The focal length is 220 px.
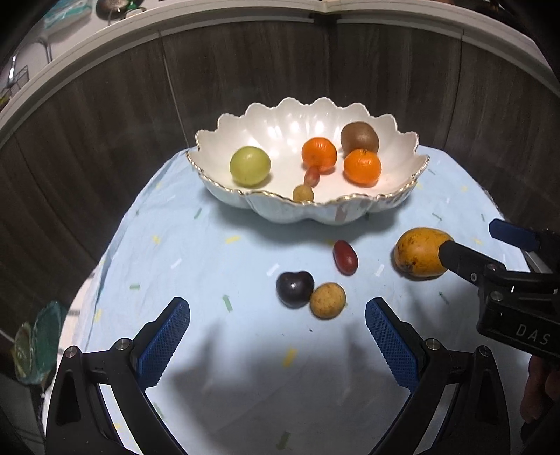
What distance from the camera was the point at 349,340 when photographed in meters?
0.140

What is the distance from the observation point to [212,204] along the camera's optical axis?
24.8 centimetres

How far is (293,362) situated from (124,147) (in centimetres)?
50.5

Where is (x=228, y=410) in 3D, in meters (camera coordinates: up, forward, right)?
(-0.120, 0.111, -0.034)

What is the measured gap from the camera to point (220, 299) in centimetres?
17.1

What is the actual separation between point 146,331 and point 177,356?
8.8 cm

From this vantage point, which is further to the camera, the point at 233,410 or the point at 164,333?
the point at 233,410

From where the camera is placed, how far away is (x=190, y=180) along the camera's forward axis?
0.948ft

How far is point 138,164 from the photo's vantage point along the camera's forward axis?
1.318ft

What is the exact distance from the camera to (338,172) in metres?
0.264

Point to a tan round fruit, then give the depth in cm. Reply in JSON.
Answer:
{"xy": [328, 300], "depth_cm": 14.3}

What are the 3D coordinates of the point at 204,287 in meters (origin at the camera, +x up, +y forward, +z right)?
(-0.044, 0.179, -0.065)

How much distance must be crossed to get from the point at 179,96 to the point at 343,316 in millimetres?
498

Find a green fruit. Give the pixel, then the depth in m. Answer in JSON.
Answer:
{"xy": [250, 165], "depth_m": 0.227}

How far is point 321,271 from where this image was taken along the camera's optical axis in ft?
0.599

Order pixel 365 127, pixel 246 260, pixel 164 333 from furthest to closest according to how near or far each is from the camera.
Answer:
pixel 365 127
pixel 246 260
pixel 164 333

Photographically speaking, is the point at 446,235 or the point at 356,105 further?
the point at 356,105

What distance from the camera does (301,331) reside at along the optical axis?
14.9cm

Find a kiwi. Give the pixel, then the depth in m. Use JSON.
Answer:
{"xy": [359, 137], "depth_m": 0.246}

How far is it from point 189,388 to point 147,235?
7.03 inches
